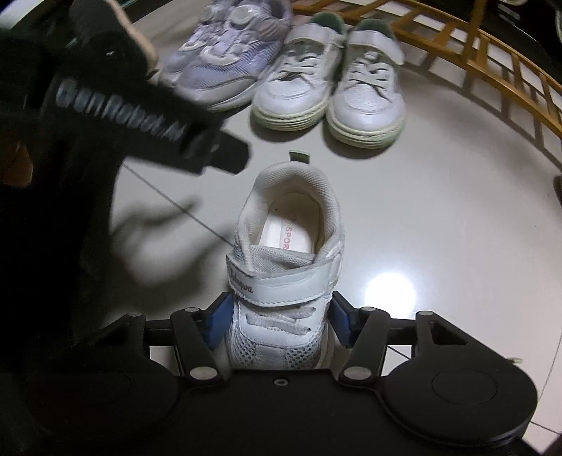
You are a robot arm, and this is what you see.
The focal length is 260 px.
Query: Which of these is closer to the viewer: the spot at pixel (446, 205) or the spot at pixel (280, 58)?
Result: spot at pixel (446, 205)
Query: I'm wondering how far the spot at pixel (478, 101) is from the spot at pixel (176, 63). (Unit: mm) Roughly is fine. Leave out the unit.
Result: 403
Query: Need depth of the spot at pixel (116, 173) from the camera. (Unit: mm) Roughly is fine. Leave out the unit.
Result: 263
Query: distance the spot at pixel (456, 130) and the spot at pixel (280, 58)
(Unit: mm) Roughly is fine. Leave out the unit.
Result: 217
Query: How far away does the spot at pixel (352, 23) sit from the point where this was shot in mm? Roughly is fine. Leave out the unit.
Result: 272
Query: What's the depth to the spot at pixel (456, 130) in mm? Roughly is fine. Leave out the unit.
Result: 230
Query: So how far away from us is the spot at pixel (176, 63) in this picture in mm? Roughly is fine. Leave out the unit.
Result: 262
